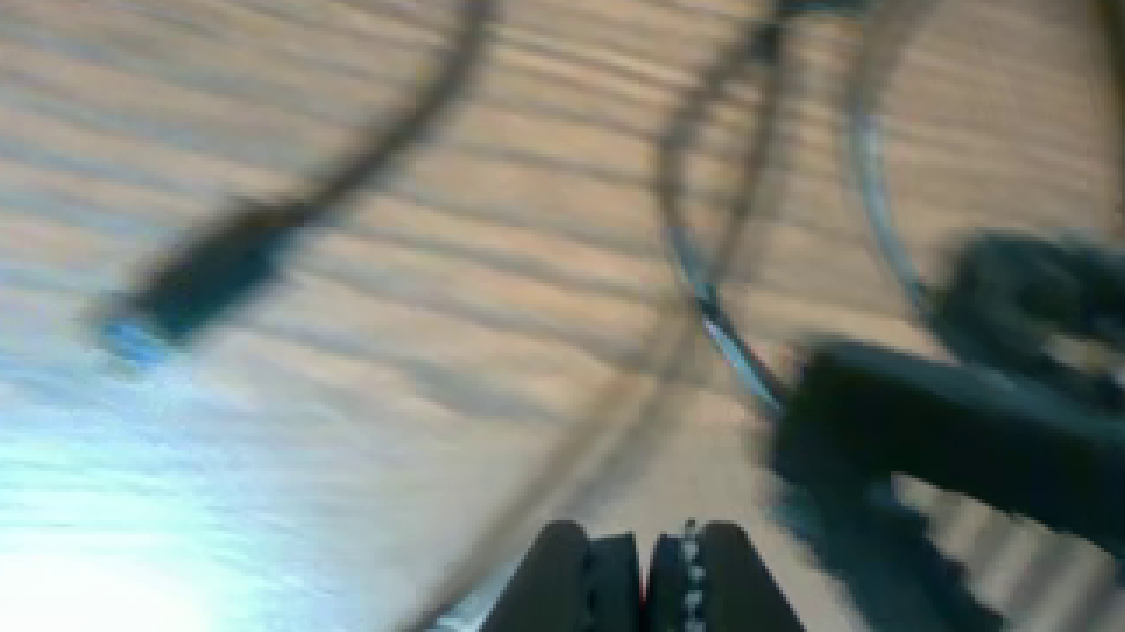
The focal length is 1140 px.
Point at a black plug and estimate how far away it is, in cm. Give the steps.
Position in the image: (214, 270)
Opposite edges: (108, 351), (295, 210)
Size in pixels = sqrt((295 - 108)^2 + (351 - 210)^2) = 234 px
Real size: about 4.8 cm
Depth = focal length * real size / size in pixels = 1140 * 4.8 / 234 = 23.4 cm
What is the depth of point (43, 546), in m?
0.233
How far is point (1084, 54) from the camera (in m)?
0.360
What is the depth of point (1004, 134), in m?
0.347
